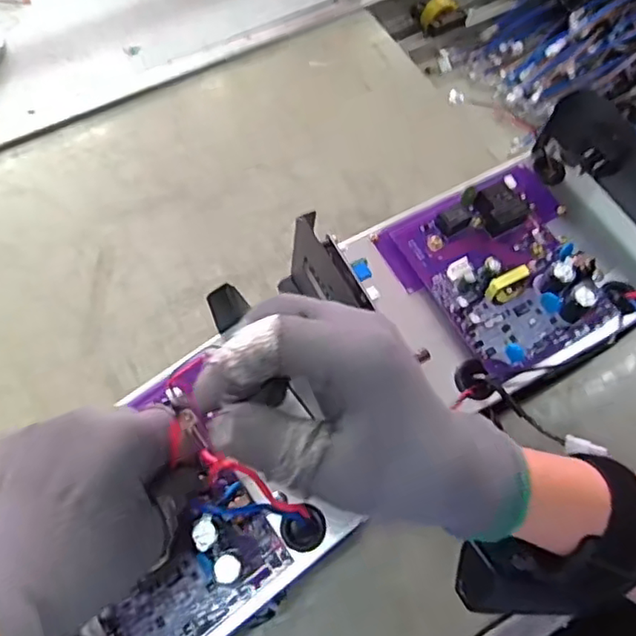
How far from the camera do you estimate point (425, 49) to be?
0.770m

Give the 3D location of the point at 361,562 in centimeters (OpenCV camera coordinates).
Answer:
(3.2, 18.1, 45.6)

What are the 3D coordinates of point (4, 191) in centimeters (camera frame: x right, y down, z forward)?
(-32.2, -13.0, 59.0)

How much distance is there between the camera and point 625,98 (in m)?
0.734

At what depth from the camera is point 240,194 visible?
23.48 inches

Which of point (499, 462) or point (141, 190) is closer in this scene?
point (499, 462)

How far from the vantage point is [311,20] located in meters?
0.690

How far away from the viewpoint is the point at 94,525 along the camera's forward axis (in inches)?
9.57

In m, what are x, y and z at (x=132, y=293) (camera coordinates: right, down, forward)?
(-0.175, -0.024, 0.552)

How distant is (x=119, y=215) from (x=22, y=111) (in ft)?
0.591

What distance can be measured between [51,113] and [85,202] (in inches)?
5.23

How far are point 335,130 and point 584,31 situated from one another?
0.390 metres

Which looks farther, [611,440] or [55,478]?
[611,440]

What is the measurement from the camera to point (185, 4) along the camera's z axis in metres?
0.689

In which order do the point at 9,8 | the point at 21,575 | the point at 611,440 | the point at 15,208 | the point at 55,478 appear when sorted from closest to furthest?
the point at 21,575, the point at 55,478, the point at 611,440, the point at 15,208, the point at 9,8

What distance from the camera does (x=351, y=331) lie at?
24.4 cm

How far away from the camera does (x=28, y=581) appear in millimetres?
218

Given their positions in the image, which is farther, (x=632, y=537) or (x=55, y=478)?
(x=632, y=537)

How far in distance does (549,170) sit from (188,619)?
0.391 meters

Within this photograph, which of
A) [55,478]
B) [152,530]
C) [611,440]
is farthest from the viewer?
[611,440]

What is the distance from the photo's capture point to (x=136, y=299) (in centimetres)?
55.0

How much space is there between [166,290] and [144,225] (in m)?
0.075

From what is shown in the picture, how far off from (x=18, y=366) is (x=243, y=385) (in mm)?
367
